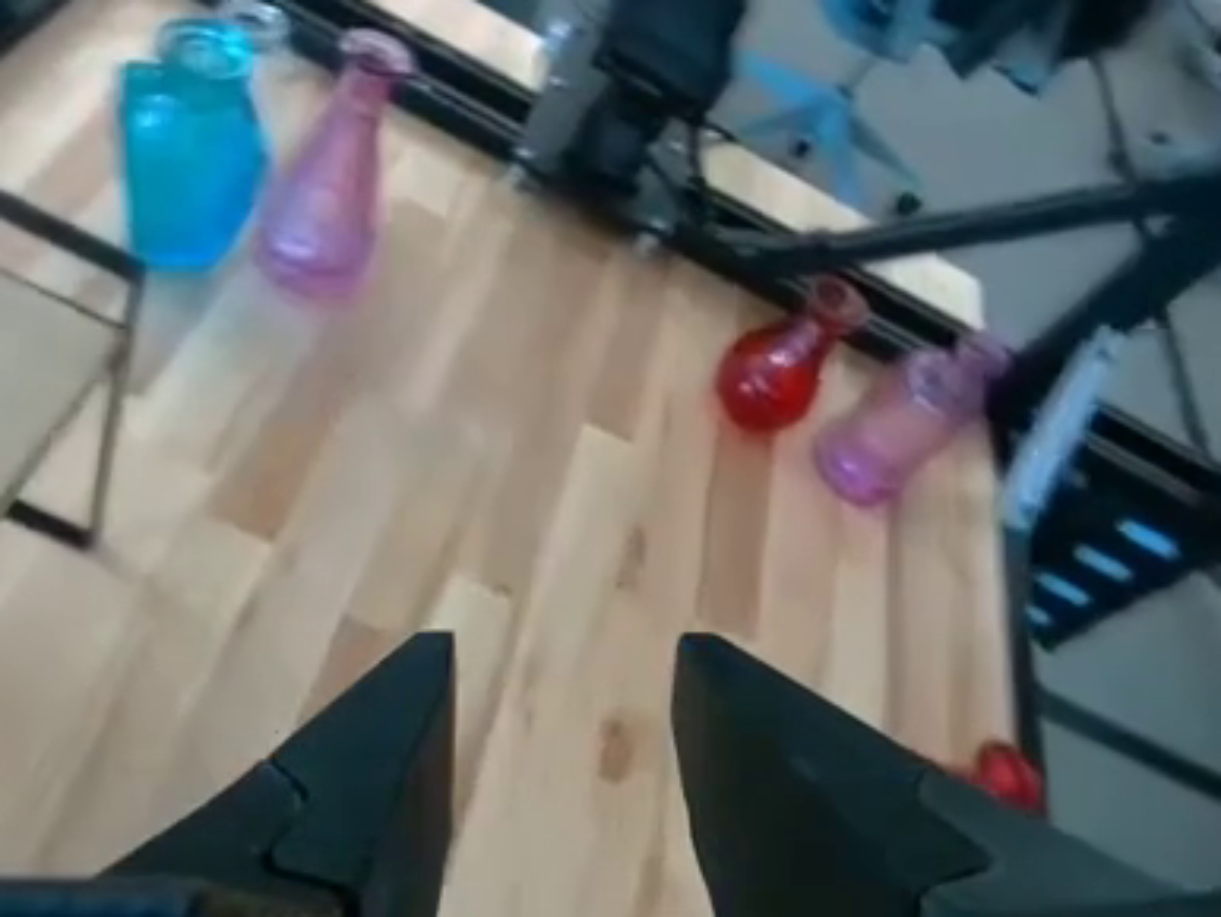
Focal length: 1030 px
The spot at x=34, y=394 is fifteen centimetres above the tabletop.
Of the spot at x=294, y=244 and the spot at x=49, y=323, the spot at x=49, y=323 is higher.
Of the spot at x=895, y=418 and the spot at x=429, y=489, the spot at x=895, y=418 is higher.
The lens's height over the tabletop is forty-three centimetres.
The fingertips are thirty-four centimetres off the tabletop.
